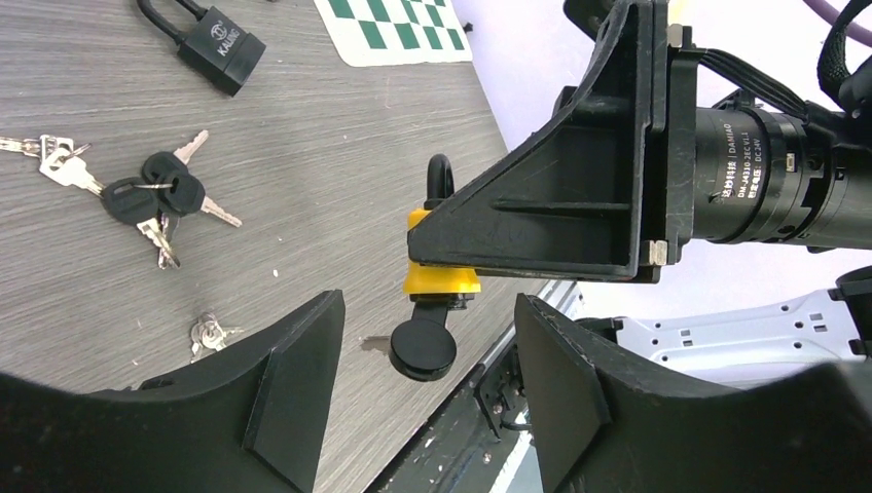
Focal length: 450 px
Operator: After the wrist spins the camera 180 degrees about its viewing axis, where does the black padlock at (x=222, y=50) appear, right or left?
Options: left | right
Robot: right
Operator: Which of the black padlock at (x=222, y=50) or the thin key blade at (x=183, y=153) leaves more empty space between itself and the bottom of the image?
Options: the black padlock | the thin key blade
Robot: the black padlock
